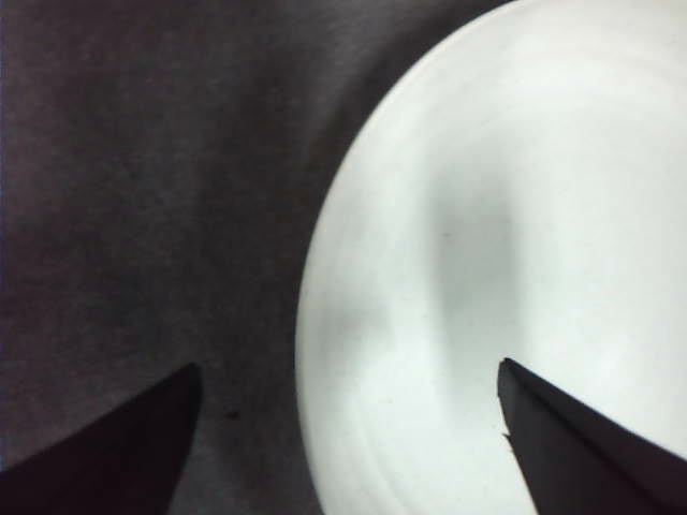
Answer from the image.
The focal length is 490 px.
How far forward must the end effector still travel before its fingertips draw even with the white plate near (x=516, y=216) (millimeters)? Digits only.
49

In the gripper's own coordinates, how far up or down is the white plate near (x=516, y=216) from its approach axis (millimeters)?
up 28

Measure the sideways offset of the white plate near (x=516, y=216) from the jaws. Report lengths in millimeters.
right 53

